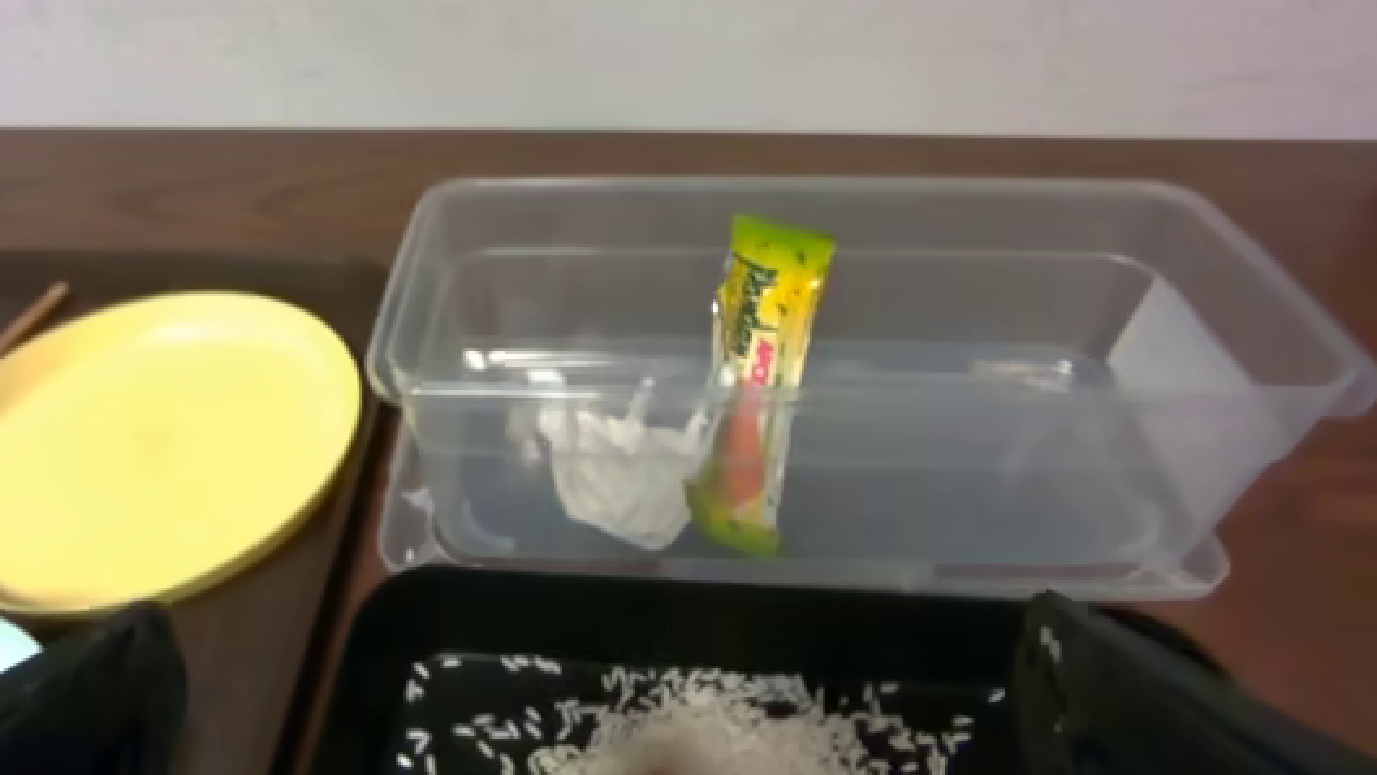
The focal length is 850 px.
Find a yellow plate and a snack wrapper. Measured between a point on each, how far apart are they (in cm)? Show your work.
Yellow plate: at (128, 459), depth ≈ 36.9 cm
Snack wrapper: at (771, 292), depth ≈ 34.2 cm
Gap in the image plane ≈ 28.4 cm
Depth gap = 36.9 - 34.2 = 2.7 cm
Distance = sqrt(gap in the image plane^2 + depth gap^2) = sqrt(28.4^2 + 2.7^2) = 28.5 cm
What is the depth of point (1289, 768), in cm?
5.9
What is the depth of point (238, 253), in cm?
47.1
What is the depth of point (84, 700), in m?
0.08
